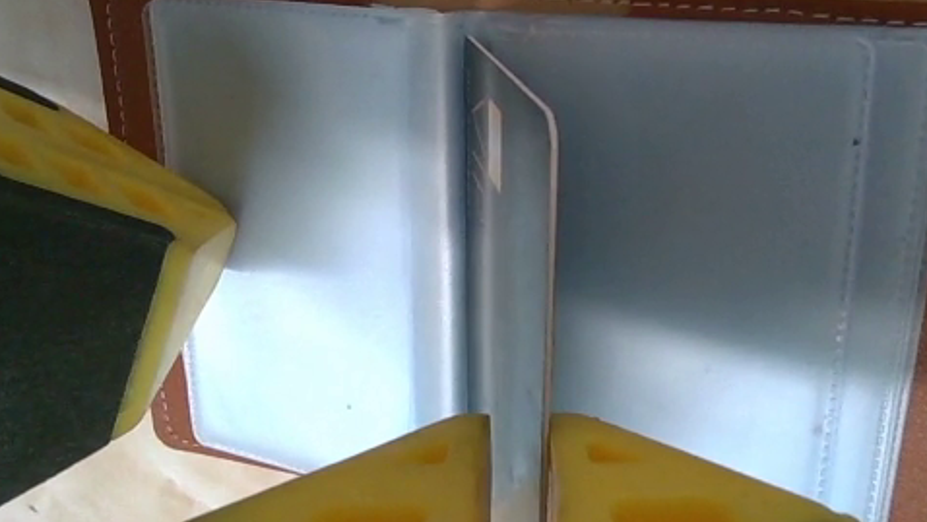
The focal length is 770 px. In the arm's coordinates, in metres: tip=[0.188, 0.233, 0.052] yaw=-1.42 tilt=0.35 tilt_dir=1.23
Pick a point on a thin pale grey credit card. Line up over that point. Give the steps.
Thin pale grey credit card: at (512, 251)
Going straight down, the gripper lands at: (589, 307)
Error right in the picture ~ -0.010 m
Error up in the picture ~ 0.014 m
Picture right, in the arm's axes = (cos(yaw), sin(yaw)) = (cos(-1.42), sin(-1.42)) = (0.150, -0.989)
Picture up, in the arm's axes = (-sin(yaw), cos(yaw)) = (0.989, 0.150)
Move = error right * picture right + error up * picture up = -0.010 * (0.150, -0.989) + 0.014 * (0.989, 0.150) = (0.012, 0.012) m
Goal = tip + move = (0.188, 0.233) + (0.012, 0.012) = (0.200, 0.245) m
Length of the move = sqrt(0.012**2 + 0.012**2) = 0.017 m
Already lined up (within 0.02 m)? 0.017 < 0.02, so yes
